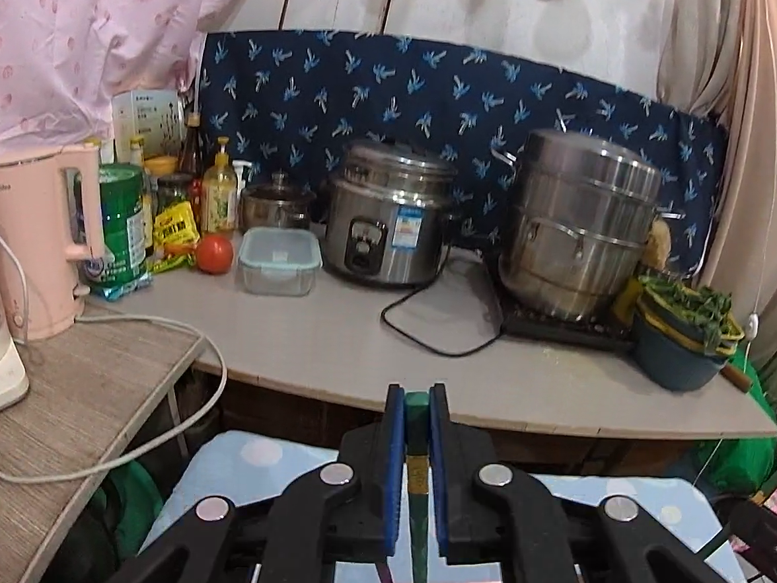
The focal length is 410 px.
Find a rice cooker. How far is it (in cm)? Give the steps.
Pixel: (384, 223)
Endpoints: (380, 286), (398, 146)
Span in the image = √((398 − 380)² + (286 − 146)²) = 141 px
Real span ≈ 26.1 cm
Depth = focal length × real span ÷ span in the image = 410 × 26.1 ÷ 141 = 75.9 cm
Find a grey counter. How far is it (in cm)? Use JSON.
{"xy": [549, 382], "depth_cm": 60.3}
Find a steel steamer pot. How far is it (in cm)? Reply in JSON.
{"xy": [582, 230], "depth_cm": 63.0}
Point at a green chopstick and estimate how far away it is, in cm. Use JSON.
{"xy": [417, 474], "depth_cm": 11.9}
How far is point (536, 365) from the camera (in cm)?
64.7
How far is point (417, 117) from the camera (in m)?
0.911
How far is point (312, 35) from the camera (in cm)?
82.6
